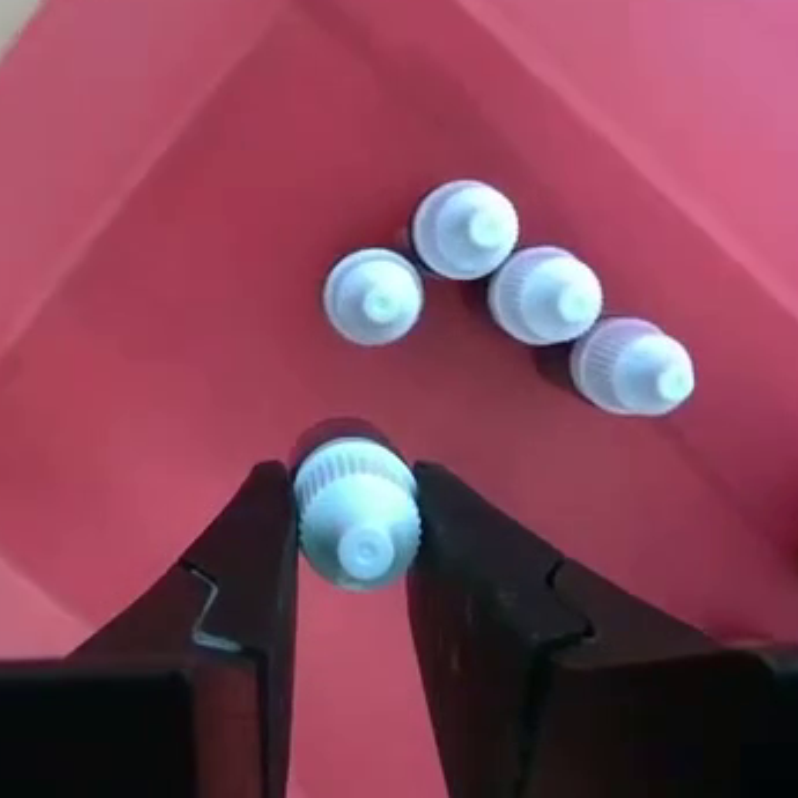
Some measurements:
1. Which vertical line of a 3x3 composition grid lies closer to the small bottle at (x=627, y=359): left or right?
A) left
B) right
B
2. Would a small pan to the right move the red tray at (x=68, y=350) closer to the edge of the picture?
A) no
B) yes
B
